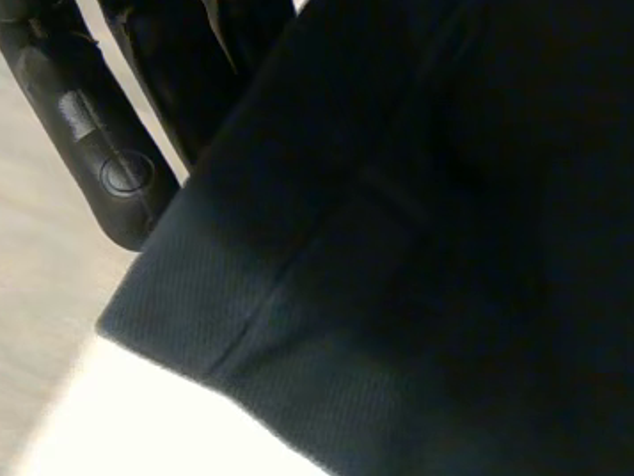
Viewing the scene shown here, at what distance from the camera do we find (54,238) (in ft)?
2.095

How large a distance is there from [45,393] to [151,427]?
242 millimetres

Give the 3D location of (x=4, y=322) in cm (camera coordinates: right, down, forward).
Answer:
(-27.9, 7.5, 62.4)

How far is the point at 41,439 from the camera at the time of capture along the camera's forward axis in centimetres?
61.4

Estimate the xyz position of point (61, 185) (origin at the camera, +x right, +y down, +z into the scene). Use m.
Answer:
(-0.233, -0.048, 0.638)

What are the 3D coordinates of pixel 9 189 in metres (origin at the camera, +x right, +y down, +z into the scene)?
(-0.271, -0.043, 0.616)

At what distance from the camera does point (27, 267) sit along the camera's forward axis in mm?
630

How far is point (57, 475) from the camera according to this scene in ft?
1.760

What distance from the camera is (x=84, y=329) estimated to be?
2.163ft

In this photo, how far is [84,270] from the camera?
0.655 meters

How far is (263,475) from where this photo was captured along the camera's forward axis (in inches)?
13.07

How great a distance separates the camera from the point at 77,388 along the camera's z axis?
0.613 meters

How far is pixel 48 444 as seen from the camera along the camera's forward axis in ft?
1.950
